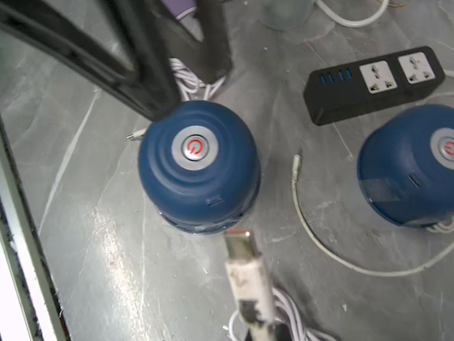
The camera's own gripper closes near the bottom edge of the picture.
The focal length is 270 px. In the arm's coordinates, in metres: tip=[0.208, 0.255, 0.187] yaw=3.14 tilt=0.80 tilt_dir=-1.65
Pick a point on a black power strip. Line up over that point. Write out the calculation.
Black power strip: pixel (365, 86)
Spot straight below the gripper: (246, 306)
Gap right in the picture: about 0.127 m
Gap up in the picture: about 0.213 m
Picture right, in the arm's axes = (cos(yaw), sin(yaw)) = (cos(3.14), sin(3.14)) = (-1.000, 0.002)
Picture up, in the arm's axes = (-sin(yaw), cos(yaw)) = (-0.002, -1.000)
Move = gap right * picture right + gap up * picture up = 0.127 * (-1.000, 0.002) + 0.213 * (-0.002, -1.000) = (-0.127, -0.213) m
Target = tip + move = (0.208, 0.255) + (-0.127, -0.213) = (0.081, 0.042) m
Distance to move = sqrt((-0.127)^2 + (-0.213)^2) = 0.248 m
Already lined up (within 0.02 m)? 0.248 >= 0.02, so no
